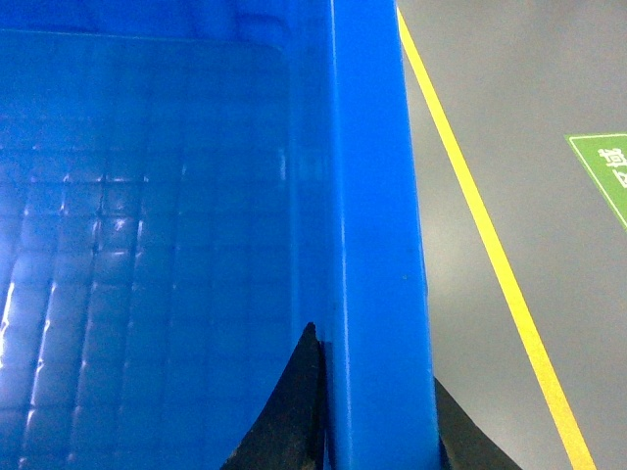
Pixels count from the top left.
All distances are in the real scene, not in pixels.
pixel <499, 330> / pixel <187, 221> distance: 123.6 centimeters
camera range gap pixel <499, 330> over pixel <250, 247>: 101.3 centimeters
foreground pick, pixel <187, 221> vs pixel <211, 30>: pixel <187, 221>
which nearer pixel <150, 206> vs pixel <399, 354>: pixel <399, 354>
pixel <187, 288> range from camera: 22.0 centimeters
